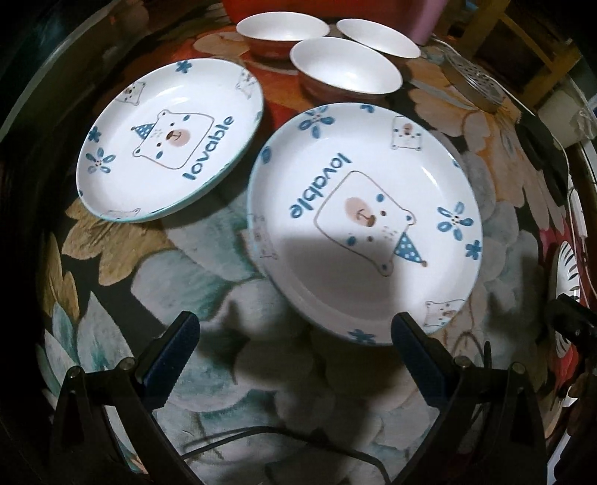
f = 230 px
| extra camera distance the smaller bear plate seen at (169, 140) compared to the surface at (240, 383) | 2.7 centimeters |
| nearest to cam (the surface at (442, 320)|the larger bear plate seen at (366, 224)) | the surface at (442, 320) |
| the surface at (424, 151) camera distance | 17.2 centimeters |
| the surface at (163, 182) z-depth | 16.2 centimeters |
